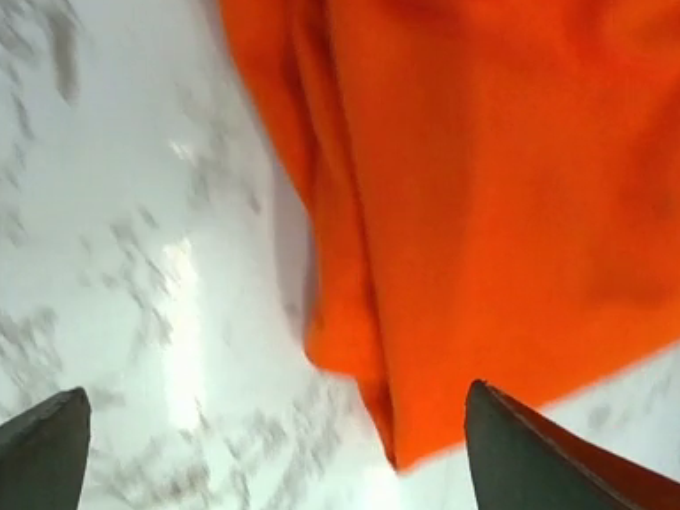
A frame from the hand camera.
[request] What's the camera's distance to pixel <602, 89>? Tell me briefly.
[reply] The depth of pixel <602, 89> is 20.4 cm.
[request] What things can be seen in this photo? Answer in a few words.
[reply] Orange cloth, white marbled surface, two dark gripper fingers
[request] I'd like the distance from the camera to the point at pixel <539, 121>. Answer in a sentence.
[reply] Measured from the camera, the point at pixel <539, 121> is 20.0 cm away.
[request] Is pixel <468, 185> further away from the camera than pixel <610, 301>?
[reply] no
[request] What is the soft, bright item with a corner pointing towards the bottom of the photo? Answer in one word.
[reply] Cloth
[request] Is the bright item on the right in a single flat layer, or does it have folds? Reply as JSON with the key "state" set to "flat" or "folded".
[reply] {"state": "folded"}
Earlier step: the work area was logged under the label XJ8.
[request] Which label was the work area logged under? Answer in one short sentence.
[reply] The work area was logged under the label XJ8.
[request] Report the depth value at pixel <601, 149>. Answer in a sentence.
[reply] Relative to the camera, pixel <601, 149> sits at a depth of 21.0 cm.
